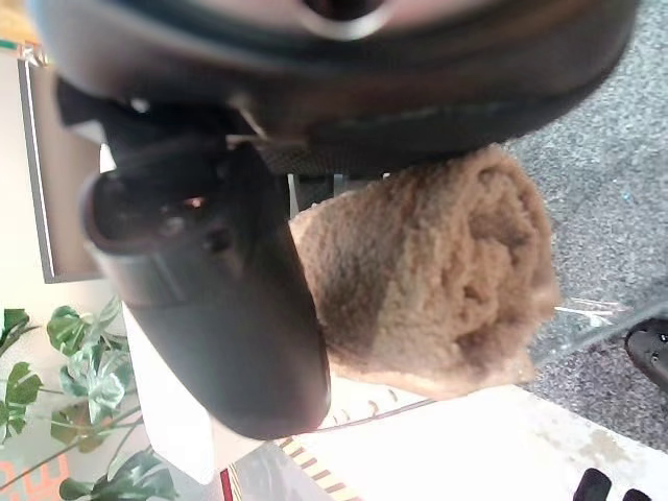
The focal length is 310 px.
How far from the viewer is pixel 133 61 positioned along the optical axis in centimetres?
4.3

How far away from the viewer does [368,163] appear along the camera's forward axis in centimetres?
6.9

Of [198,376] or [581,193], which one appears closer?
[198,376]

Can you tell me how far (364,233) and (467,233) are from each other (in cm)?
2.3

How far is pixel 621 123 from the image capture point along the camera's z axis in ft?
1.129

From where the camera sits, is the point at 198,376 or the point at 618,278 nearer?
the point at 198,376

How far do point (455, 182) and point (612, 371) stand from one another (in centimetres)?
46.4

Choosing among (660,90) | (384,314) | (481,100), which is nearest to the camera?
(481,100)

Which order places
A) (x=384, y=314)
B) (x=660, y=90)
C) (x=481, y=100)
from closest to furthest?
(x=481, y=100) < (x=384, y=314) < (x=660, y=90)

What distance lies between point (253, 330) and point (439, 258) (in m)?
0.041

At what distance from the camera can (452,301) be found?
71 millimetres

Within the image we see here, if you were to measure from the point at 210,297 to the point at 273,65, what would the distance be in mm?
37

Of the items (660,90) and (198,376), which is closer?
(198,376)

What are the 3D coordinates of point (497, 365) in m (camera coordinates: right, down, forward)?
(0.042, 0.026, 0.080)

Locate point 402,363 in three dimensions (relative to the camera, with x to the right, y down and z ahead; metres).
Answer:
(0.017, 0.024, 0.075)

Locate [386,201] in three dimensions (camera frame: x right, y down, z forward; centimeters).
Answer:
(1.3, -1.4, 7.4)

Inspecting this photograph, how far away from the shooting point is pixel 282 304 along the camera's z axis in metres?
0.062

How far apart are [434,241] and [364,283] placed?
0.019 meters

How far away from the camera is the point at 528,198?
0.076 meters

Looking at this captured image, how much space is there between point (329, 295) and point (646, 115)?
0.446 metres

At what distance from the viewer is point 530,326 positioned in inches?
3.24

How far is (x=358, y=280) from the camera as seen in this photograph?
0.076 m

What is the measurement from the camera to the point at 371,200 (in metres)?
0.077
